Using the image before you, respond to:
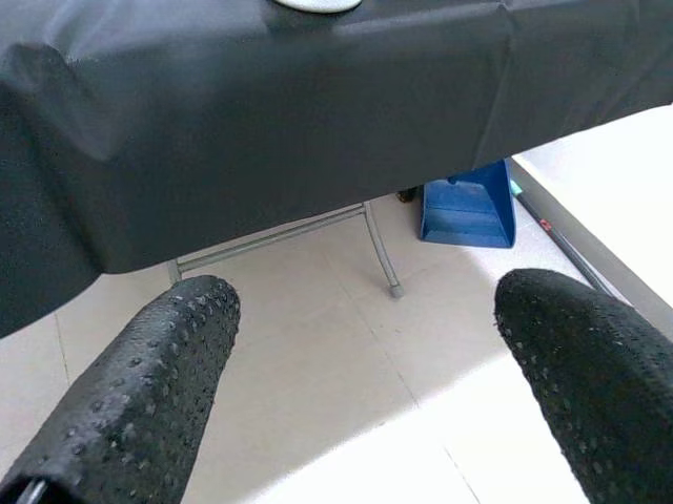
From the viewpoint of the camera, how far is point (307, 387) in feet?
2.669

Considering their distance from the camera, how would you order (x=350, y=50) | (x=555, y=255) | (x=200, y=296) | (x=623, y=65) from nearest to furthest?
(x=200, y=296)
(x=350, y=50)
(x=623, y=65)
(x=555, y=255)

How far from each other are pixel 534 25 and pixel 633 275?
0.865 metres

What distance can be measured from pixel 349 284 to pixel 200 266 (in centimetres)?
32.5

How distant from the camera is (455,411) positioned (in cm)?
82.2

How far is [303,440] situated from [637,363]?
0.780m

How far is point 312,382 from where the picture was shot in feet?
2.690

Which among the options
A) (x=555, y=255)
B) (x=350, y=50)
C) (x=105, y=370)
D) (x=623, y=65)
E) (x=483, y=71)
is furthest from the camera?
(x=555, y=255)

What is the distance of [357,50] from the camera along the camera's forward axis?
261 millimetres

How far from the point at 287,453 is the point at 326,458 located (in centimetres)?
6.9

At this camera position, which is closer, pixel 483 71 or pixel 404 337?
pixel 483 71

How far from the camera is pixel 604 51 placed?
37.8cm

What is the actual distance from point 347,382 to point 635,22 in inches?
27.36

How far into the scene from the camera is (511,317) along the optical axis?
3.67 inches

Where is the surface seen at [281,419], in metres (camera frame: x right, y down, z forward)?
(-0.105, 0.316, 0.774)

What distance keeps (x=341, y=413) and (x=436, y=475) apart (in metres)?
0.201

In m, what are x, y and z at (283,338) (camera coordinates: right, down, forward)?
(-0.112, 0.185, 0.860)

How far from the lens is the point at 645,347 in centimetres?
6.3

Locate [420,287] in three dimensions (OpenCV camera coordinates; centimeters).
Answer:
(18.5, 9.0, 96.7)

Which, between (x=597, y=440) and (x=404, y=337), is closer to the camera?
(x=597, y=440)

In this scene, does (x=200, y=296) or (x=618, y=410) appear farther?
(x=200, y=296)

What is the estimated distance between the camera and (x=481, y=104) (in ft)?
1.149

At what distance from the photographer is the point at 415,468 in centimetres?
75.3
